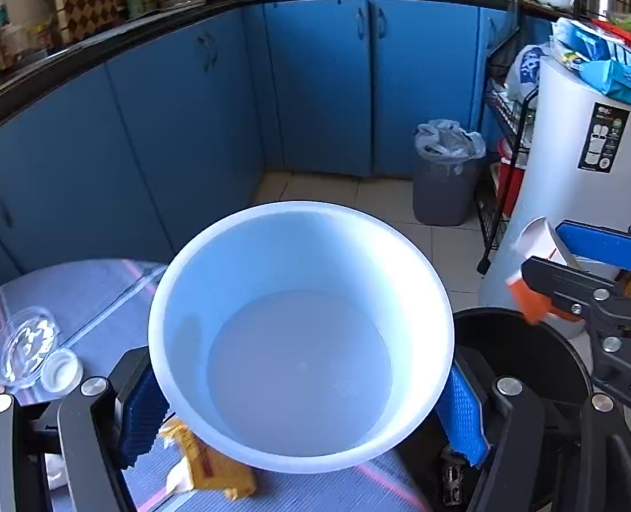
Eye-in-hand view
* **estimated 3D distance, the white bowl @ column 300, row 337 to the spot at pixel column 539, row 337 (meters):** 0.321
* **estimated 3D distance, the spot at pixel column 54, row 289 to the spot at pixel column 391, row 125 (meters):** 1.205
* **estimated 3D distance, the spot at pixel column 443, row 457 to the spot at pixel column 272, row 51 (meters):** 1.275
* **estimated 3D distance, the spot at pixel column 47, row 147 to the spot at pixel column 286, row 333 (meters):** 0.580
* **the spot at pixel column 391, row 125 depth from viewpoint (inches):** 48.2
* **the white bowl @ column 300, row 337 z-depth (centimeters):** 12.2
